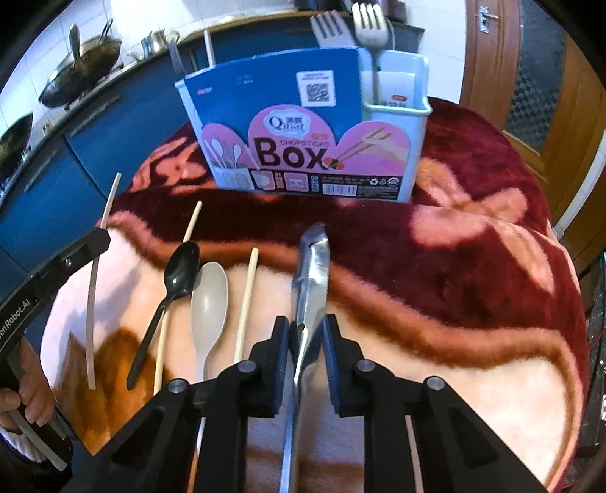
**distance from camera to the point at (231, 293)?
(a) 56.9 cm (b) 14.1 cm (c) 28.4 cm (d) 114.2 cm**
b

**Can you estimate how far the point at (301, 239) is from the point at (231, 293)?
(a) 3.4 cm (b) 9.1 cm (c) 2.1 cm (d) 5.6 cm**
d

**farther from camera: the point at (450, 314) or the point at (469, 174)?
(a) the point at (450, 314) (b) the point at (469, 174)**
b

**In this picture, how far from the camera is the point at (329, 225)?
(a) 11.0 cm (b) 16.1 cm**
b

